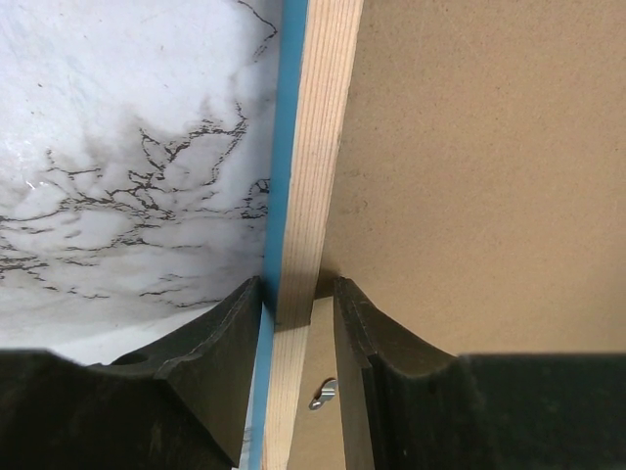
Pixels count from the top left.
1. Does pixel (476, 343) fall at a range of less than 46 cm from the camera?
yes
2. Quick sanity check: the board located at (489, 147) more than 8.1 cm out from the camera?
yes
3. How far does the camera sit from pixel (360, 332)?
around 9.0 cm
